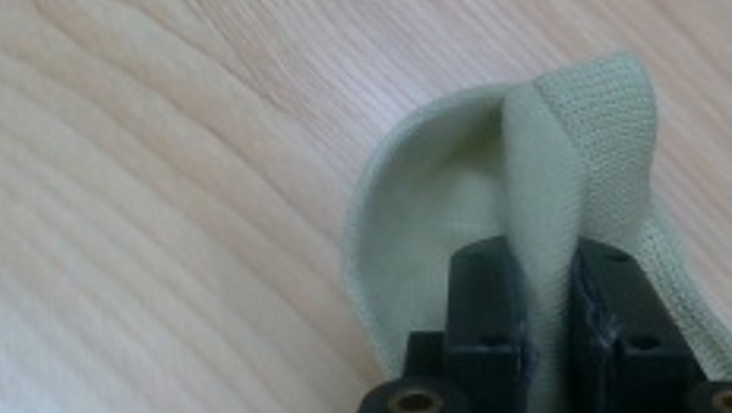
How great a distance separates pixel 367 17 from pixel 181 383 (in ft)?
0.29

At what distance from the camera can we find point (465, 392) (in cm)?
7.4

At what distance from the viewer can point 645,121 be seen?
4.36 inches

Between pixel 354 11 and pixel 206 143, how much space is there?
1.81 inches

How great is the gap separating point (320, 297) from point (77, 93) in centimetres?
6.8

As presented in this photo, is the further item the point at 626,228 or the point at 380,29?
the point at 380,29

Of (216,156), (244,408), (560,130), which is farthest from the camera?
(216,156)

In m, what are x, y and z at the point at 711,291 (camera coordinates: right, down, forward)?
(0.072, 0.017, 0.133)

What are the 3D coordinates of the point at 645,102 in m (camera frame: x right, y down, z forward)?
(0.046, -0.017, 0.110)

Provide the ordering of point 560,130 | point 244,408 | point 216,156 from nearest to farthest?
point 560,130
point 244,408
point 216,156

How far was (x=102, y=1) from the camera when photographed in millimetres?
165

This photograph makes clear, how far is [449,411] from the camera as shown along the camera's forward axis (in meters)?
0.07

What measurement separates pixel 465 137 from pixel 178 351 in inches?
2.60

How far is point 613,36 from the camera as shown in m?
0.16

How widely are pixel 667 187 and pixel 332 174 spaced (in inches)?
2.83

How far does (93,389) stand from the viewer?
0.13m

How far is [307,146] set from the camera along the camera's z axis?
0.15 m

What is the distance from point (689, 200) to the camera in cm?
14.1

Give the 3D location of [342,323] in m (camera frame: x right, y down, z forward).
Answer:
(-0.004, 0.022, 0.131)

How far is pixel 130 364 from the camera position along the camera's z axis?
0.13 metres

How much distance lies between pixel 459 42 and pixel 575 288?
3.32 inches

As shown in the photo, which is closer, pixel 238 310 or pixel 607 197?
pixel 607 197
